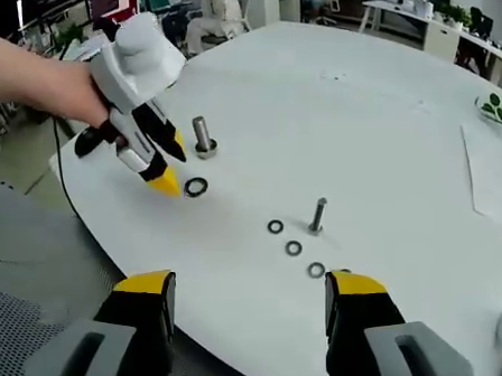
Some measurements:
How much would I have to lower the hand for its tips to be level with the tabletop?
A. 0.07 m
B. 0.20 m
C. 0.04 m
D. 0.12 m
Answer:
D. 0.12 m
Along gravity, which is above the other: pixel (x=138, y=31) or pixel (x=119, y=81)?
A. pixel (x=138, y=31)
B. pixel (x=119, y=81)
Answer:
A. pixel (x=138, y=31)
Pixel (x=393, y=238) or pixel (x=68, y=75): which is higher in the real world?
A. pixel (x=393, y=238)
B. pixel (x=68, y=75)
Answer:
B. pixel (x=68, y=75)
